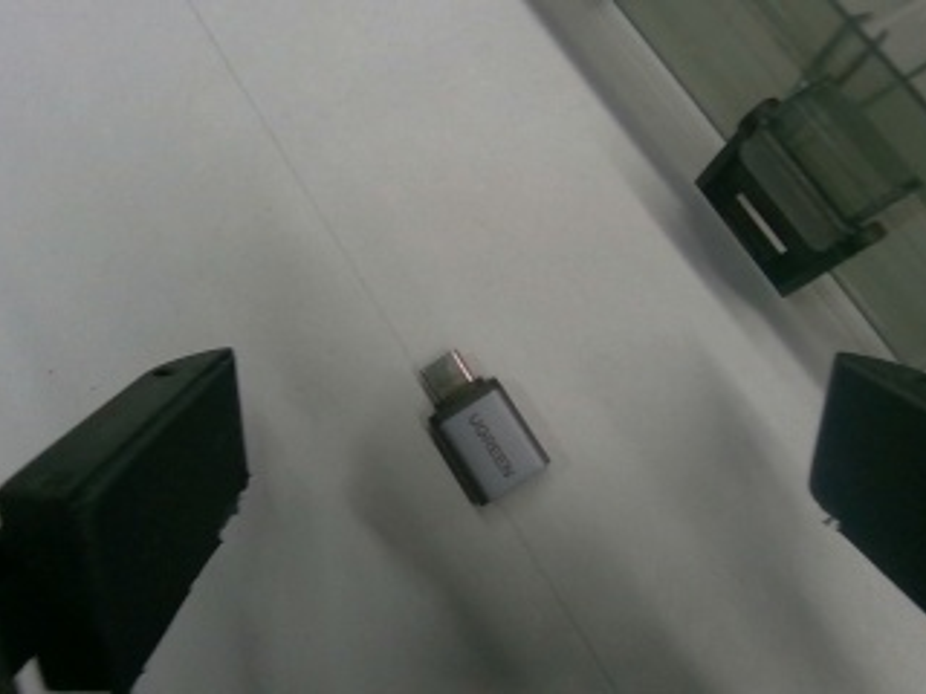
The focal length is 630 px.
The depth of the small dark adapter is 11cm.
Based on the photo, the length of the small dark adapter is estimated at 3cm.
